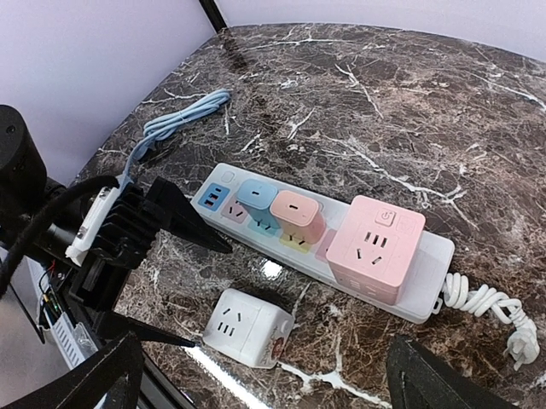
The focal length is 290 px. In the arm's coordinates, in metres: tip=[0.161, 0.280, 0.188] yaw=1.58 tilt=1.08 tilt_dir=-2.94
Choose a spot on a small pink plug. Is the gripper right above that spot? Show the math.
Small pink plug: at (296, 212)
Where the gripper would land: (332, 367)
Error right in the image ≈ -0.010 m
Error up in the image ≈ 0.126 m
Image right, in the arm's axes = (cos(yaw), sin(yaw)) = (cos(1.58), sin(1.58)) = (-0.009, 1.000)
Image up, in the arm's axes = (-sin(yaw), cos(yaw)) = (-1.000, -0.009)
Move = error right × image right + error up × image up = -0.010 × (-0.009, 1.000) + 0.126 × (-1.000, -0.009) = (-0.126, -0.011) m
New position = tip + move = (0.161, 0.280) + (-0.126, -0.011) = (0.035, 0.269) m
Length of the move = √((-0.126)² + (-0.011)²) = 0.126 m
Lined up (within 0.02 m)? 0.126 ≥ 0.02, so no
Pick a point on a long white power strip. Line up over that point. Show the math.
Long white power strip: at (226, 215)
Where the gripper would land: (332, 367)
Error right in the image ≈ -0.100 m
Error up in the image ≈ 0.168 m
Image right, in the arm's axes = (cos(yaw), sin(yaw)) = (cos(1.58), sin(1.58)) = (-0.009, 1.000)
Image up, in the arm's axes = (-sin(yaw), cos(yaw)) = (-1.000, -0.009)
Move = error right × image right + error up × image up = -0.100 × (-0.009, 1.000) + 0.168 × (-1.000, -0.009) = (-0.167, -0.102) m
New position = tip + move = (0.161, 0.280) + (-0.167, -0.102) = (-0.006, 0.178) m
Length of the move = √((-0.167)² + (-0.102)²) = 0.196 m
Already lined up (within 0.02 m)? 0.196 ≥ 0.02, so no
